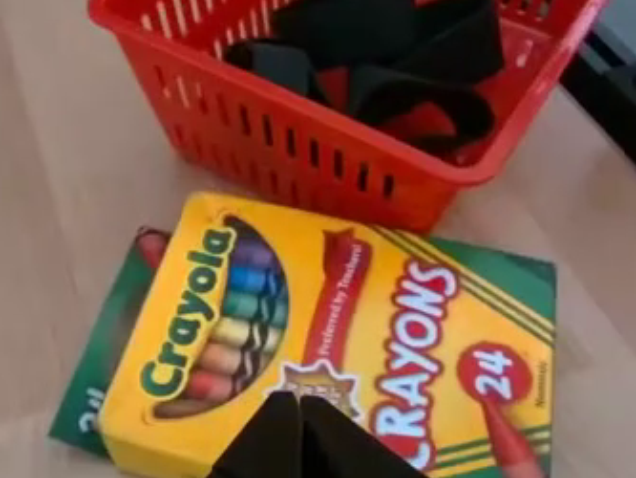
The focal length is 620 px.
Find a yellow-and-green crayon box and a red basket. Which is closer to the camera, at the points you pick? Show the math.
Yellow-and-green crayon box: pixel (377, 318), depth: about 15.6 cm
Red basket: pixel (178, 8), depth: about 19.7 cm
Depths: 15.6 < 19.7
Answer: yellow-and-green crayon box
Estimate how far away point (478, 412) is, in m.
0.143
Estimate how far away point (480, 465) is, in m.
0.137
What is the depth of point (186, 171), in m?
0.220
